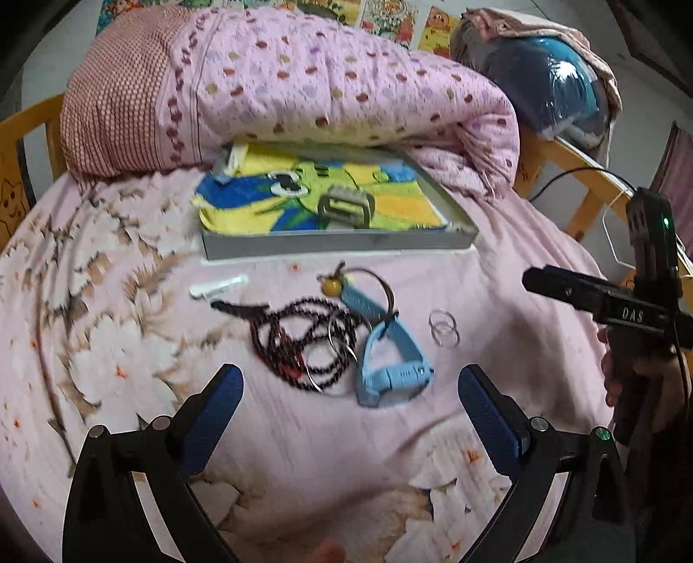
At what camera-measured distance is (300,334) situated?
20.3cm

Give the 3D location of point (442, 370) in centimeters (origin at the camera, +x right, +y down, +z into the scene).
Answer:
(7.9, 6.6, 20.5)

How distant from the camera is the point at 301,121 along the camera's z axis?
0.321m

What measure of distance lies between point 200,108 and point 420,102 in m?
0.324

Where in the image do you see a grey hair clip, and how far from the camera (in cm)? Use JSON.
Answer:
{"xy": [347, 210], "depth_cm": 29.3}

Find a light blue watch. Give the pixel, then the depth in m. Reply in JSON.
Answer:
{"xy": [390, 369], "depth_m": 0.165}

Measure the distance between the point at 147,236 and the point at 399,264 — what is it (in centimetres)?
28.6

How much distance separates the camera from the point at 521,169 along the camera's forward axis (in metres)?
0.510

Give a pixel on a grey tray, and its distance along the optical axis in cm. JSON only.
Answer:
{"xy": [338, 244], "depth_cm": 26.9}

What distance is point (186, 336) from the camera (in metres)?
0.176

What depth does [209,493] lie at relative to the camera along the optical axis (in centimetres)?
10.7

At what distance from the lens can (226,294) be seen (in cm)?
21.3

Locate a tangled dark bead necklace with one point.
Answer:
[298, 341]

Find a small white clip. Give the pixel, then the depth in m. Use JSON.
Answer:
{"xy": [219, 287], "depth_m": 0.215}

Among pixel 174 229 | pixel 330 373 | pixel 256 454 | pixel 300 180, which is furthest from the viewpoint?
pixel 300 180

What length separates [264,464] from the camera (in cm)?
12.9

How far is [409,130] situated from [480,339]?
1.140ft

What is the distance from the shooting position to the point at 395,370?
0.538ft

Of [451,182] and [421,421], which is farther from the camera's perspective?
[451,182]

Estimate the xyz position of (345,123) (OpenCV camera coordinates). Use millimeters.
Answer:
(-4, -250, 337)

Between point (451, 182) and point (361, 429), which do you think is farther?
point (451, 182)

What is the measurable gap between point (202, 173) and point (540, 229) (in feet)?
1.990

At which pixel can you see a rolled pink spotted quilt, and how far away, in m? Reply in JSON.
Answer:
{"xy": [329, 87], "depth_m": 0.301}
